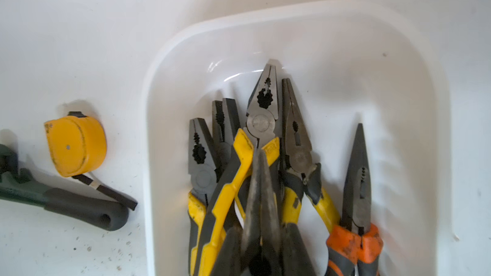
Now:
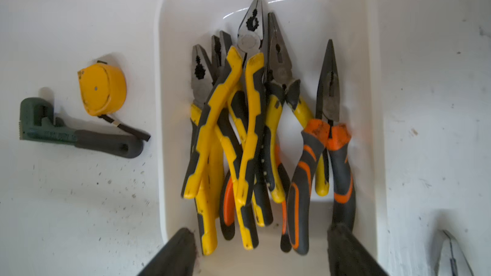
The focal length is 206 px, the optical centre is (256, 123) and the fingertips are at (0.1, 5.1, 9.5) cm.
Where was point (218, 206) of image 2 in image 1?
out of view
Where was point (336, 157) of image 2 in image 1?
[365, 269]
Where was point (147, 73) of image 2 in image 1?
[132, 130]
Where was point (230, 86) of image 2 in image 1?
[239, 184]
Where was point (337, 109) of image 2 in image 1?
[368, 210]
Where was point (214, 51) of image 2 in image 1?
[216, 121]
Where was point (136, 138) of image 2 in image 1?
[120, 205]
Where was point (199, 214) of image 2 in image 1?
out of view
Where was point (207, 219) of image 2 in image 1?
out of view
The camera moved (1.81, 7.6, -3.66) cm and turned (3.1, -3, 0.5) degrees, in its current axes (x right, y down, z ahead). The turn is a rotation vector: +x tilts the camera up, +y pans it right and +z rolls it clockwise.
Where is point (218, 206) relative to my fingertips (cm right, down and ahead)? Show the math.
Same point in image 1: out of view, so can't triangulate
Depth by eye: about 19.2 cm
Right of the camera: about -3.5 cm
Down from the camera: about 7.2 cm
From the fingertips = (right, down, depth) - fingertips = (-3.5, 7.2, 19.2) - (0.1, 5.1, 9.5) = (-3.6, 2.1, 9.7) cm
Between the fingers? no
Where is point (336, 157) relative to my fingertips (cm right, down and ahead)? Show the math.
Same point in image 1: (365, 269)
Lens distortion: small
Without the rotation = (365, 269) rotated by (-3.1, 3, -0.5) degrees = (386, 290)
Parallax in y = 290 - 157 = 133 px
Pixels from centre = 290 - 123 = 167 px
Depth = (focal length * move down - pixels from centre * move ahead) / parallax = (206 * 7.6 - 167 * (-3.66)) / 133 = (1565.6 - (-611.22)) / 133 = 2176.82 / 133 = 16.4 cm
Right of the camera: about 6.4 cm
Down from the camera: about 2.5 cm
From the fingertips = (right, down, depth) - fingertips = (6.4, 2.5, 16.4) - (0.1, 5.1, 9.5) = (6.3, -2.6, 6.9) cm
Between the fingers? no
